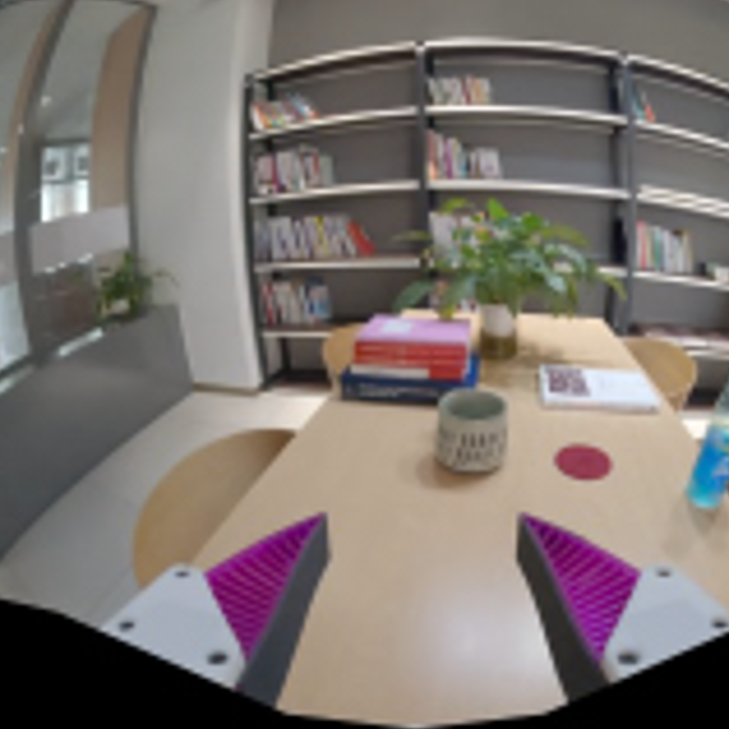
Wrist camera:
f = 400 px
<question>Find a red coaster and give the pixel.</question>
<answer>(588, 459)</answer>
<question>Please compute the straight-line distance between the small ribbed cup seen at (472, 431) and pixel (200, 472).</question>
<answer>46.7 centimetres</answer>
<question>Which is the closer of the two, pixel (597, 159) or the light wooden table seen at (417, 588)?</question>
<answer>The light wooden table seen at (417, 588)</answer>
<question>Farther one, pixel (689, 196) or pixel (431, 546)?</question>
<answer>Pixel (689, 196)</answer>
